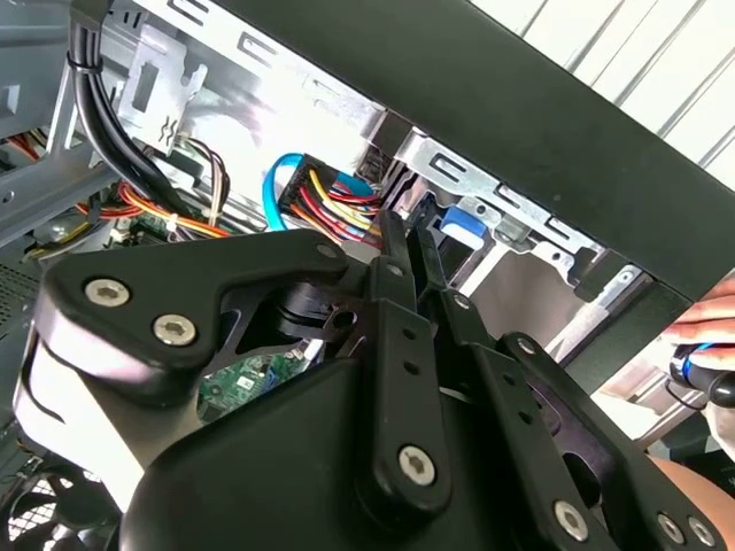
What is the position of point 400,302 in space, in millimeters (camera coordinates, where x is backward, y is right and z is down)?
(-109, 8, 7)

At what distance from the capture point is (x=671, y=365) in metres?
0.37

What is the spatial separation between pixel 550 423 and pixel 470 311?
0.04 metres

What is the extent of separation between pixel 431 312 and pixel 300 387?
61 mm

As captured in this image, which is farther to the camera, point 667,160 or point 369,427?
point 667,160

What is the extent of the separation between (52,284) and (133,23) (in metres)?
0.27

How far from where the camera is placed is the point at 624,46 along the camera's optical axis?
0.28 meters

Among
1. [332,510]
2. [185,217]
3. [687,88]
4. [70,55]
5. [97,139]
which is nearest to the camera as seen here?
[332,510]

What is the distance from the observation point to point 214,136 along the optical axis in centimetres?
31.6

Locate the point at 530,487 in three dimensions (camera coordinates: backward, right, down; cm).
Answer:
(-6.9, 2.5, 3.3)

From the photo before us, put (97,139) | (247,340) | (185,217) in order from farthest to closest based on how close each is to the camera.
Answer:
(185,217) → (97,139) → (247,340)

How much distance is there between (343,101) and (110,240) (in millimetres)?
262

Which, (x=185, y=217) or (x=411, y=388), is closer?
(x=411, y=388)

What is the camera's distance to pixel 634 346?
172 millimetres

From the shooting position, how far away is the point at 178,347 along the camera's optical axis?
0.223 feet

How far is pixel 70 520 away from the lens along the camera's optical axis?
328 millimetres

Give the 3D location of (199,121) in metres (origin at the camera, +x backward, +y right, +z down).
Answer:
(-0.311, -0.115, -0.105)

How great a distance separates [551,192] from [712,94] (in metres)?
0.24

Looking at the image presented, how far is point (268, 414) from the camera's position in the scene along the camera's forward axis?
6.9cm

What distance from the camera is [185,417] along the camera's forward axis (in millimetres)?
71

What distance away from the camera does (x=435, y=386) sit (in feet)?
0.27

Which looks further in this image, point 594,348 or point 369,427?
point 594,348

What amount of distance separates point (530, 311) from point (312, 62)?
16.5 centimetres
